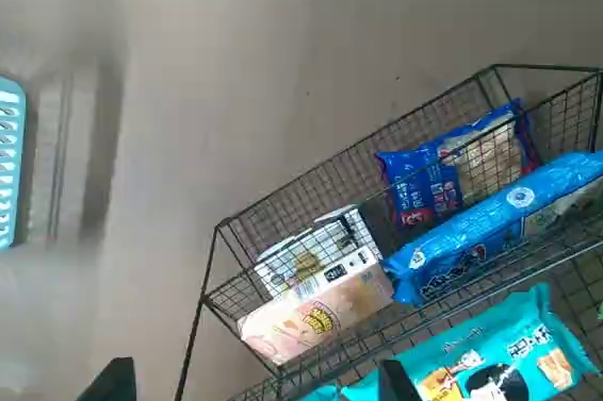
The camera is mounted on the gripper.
From the end effector fingertips to the teal chip bag at (507,360) it is one hundred forty-three millimetres.
